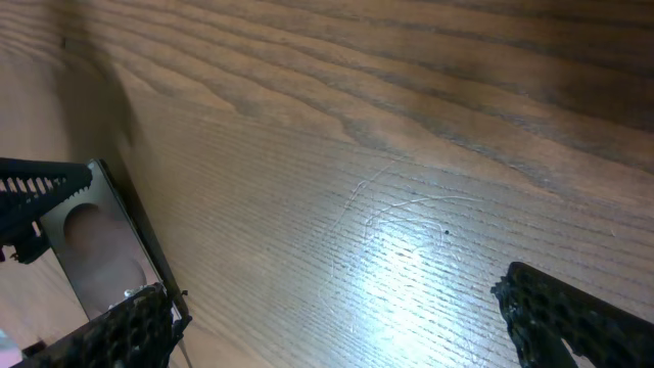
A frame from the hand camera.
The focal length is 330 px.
> Need the farther of the point at [39, 20] and the point at [355, 204] from the camera.
The point at [39, 20]
> Looking at this photo, what's the depth of the point at [65, 251] in mm?
304 mm
> The point at [87, 88] and the point at [24, 55]: which is further from the camera?
The point at [24, 55]
> Range to the point at [246, 54] in mm?
209 mm
> Please report the distance between the lens and the point at [503, 98]. Give it in mm.
145 mm
> Say how far the point at [65, 251] is from the point at [39, 20]. Give it in mm.
231 mm
